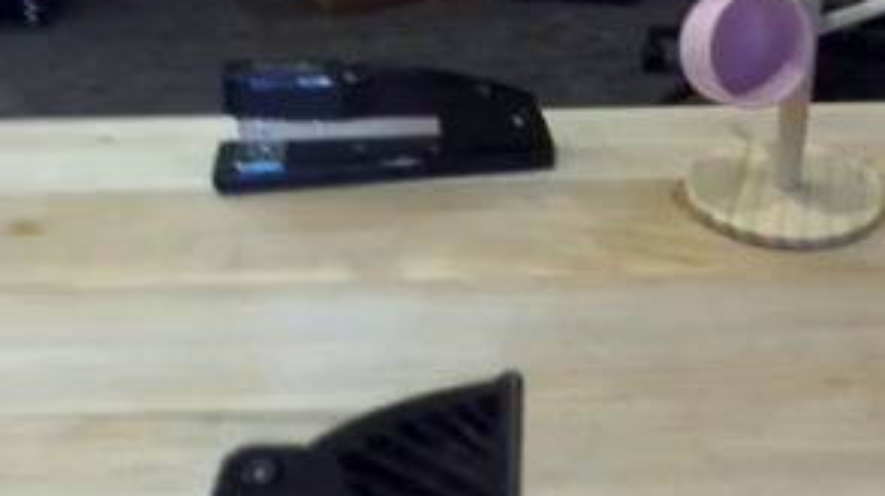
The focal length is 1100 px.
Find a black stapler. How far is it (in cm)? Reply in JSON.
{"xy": [344, 124], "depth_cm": 58.5}
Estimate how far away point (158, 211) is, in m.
0.573
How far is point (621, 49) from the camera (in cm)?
287.7
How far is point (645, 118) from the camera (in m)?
0.648
